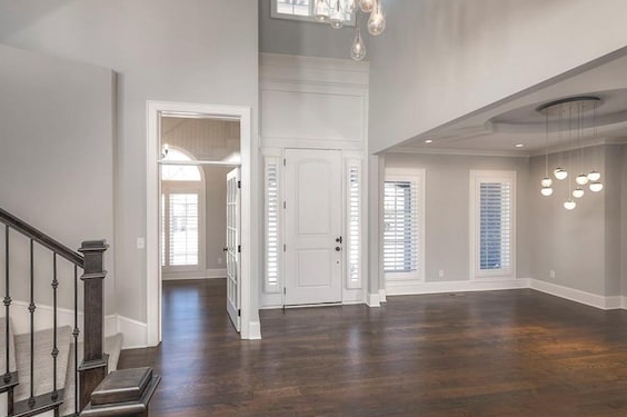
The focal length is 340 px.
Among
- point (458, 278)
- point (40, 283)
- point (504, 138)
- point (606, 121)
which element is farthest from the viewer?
point (458, 278)

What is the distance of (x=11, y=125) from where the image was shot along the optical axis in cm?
334

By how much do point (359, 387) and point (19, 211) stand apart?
3.68m

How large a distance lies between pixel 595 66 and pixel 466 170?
4.44 m

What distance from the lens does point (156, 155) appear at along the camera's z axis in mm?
3847

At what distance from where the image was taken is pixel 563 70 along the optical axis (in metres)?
2.23

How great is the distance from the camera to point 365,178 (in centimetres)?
544

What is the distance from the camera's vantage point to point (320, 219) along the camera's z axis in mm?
5325

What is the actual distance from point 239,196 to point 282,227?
1.26 meters

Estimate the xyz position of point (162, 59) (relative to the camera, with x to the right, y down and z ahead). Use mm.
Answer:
(-1722, -1699, 3887)

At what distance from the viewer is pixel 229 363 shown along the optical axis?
3340 mm

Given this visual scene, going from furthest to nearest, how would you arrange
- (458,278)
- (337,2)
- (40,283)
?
(458,278) → (40,283) → (337,2)

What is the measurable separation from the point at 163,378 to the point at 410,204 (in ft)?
15.6

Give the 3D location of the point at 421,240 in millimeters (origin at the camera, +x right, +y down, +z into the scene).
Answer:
(1956, 586, 6205)

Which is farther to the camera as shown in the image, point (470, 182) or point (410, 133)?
point (470, 182)

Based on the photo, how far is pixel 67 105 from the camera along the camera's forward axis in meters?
3.55

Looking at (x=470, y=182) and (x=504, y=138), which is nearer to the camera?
(x=504, y=138)

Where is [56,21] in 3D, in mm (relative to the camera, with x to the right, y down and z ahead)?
(-2774, -2010, 3649)

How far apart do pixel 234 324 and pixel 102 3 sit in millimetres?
4030

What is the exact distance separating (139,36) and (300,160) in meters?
2.56

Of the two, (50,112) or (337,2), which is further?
(50,112)

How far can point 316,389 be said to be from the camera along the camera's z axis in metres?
2.85

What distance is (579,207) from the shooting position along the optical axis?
5779 mm
